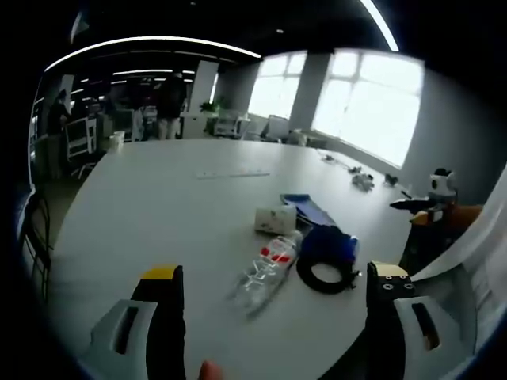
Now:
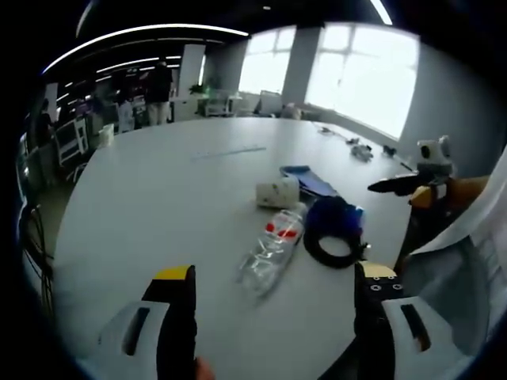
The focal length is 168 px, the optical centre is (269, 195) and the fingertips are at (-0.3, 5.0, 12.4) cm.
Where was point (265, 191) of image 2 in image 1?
[264, 216]
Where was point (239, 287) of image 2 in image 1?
[231, 304]
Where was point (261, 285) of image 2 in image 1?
[252, 303]
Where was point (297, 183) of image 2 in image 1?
[295, 211]
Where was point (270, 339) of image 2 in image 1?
[257, 353]
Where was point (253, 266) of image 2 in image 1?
[246, 285]
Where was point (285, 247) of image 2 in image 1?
[278, 271]
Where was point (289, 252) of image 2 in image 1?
[281, 276]
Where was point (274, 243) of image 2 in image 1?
[268, 266]
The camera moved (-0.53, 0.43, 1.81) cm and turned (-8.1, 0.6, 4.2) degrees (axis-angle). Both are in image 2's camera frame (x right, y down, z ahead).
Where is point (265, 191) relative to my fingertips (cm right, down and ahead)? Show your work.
Same point in image 1: (264, 216)
Lens distortion: small
Without the rotation = (264, 216) rotated by (8.1, -0.6, -4.2) degrees = (263, 193)
Shift in x = 263 - 265 = -2 px, too small to triangulate
Depth by eye ~ 31.9 cm
Right of the camera = (x - centre x) * depth / focal length = (265 - 269) * 31.9 / 168 = -0.8 cm
Down from the camera = (y - centre y) * depth / focal length = (191 - 195) * 31.9 / 168 = -0.8 cm
From the fingertips = (right, down, depth) - fingertips = (-0.8, -0.8, 31.9) - (-0.3, 5.0, 12.4) = (-0.5, -5.8, 19.5) cm
Between the fingers? no
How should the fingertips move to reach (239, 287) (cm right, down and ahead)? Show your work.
Same point in image 1: (231, 304)
Lens distortion: too large to triangulate
Depth by eye ~ 20.0 cm
Right of the camera ~ -4.1 cm
Down from the camera ~ 12.5 cm
From the fingertips = (right, down, depth) - fingertips = (-4.1, 12.5, 20.0) - (-0.3, 5.0, 12.4) = (-3.8, 7.5, 7.6) cm
Between the fingers? no
